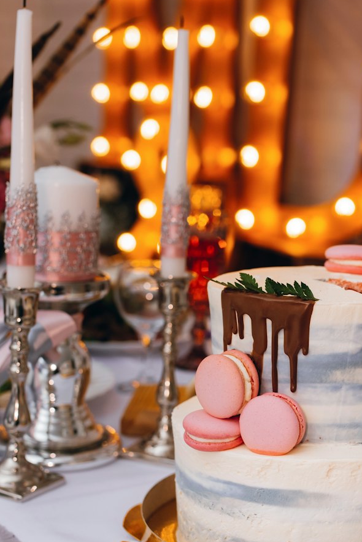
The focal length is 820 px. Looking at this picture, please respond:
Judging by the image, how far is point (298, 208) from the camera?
3.04 m

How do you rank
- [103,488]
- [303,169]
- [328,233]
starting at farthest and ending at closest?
[303,169] > [328,233] > [103,488]

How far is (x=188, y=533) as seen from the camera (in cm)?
80

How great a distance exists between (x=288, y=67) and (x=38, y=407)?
2.28 m

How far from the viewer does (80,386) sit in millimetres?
1114

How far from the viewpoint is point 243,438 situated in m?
0.73

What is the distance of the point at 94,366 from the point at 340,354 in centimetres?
72

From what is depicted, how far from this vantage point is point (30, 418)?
1.05 meters

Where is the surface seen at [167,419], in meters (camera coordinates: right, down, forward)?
(-0.02, 0.20, 1.12)

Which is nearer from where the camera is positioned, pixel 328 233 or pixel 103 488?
pixel 103 488

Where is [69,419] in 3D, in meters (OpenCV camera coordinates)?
(-0.15, 0.20, 1.10)

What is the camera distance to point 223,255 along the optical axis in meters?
1.35

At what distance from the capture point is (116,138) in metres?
3.75

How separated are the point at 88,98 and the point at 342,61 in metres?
1.68

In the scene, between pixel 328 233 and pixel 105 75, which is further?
pixel 105 75

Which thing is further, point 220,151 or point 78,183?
point 220,151

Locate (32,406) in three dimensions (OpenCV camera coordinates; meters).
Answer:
(-0.20, 0.18, 1.12)

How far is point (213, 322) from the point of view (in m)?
0.83

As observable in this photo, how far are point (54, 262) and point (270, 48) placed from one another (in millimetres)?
2241

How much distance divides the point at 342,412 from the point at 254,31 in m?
2.57

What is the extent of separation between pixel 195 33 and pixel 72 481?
268cm

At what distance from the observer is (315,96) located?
3.33 m

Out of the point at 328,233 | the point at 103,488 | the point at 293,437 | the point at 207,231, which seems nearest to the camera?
the point at 293,437
